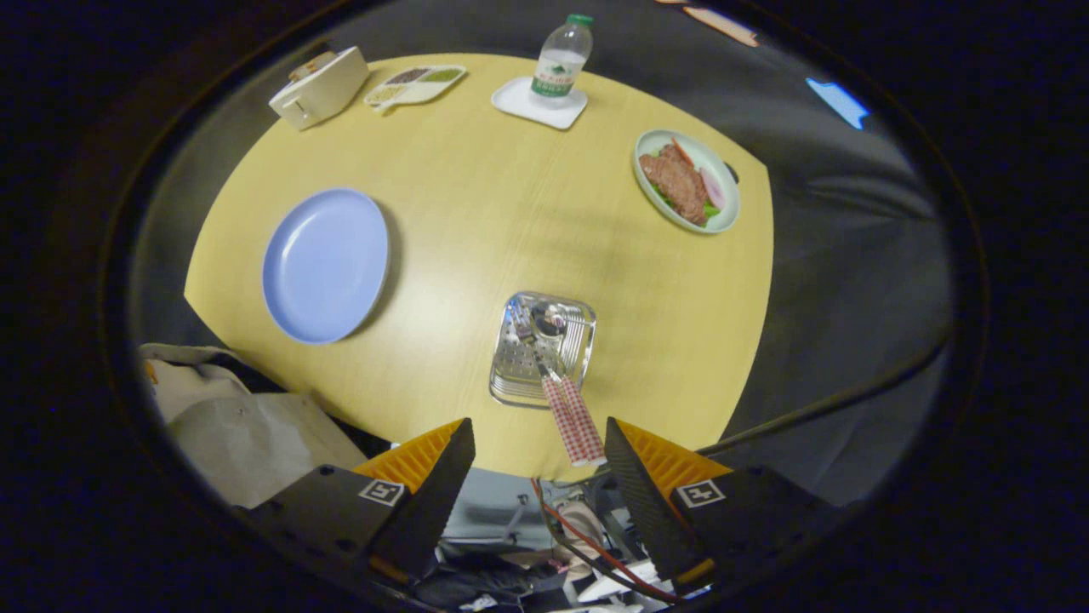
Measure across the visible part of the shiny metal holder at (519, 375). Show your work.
Physical size: about 11.3 cm
Edge pixels: (496, 343), (589, 361)
Apparent size = sqrt((589 - 496)^2 + (361 - 343)^2) = 95 px
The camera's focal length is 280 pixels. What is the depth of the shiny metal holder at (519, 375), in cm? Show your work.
Depth = focal length * physical size / apparent size = 280 * 11.3 / 95 = 33.3 cm
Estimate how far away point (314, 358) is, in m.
0.279
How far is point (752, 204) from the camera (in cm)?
38.2
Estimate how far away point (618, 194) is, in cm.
33.9
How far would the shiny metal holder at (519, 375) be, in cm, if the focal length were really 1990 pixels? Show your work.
Depth = focal length * physical size / apparent size = 1990 * 11.3 / 95 = 236.7 cm
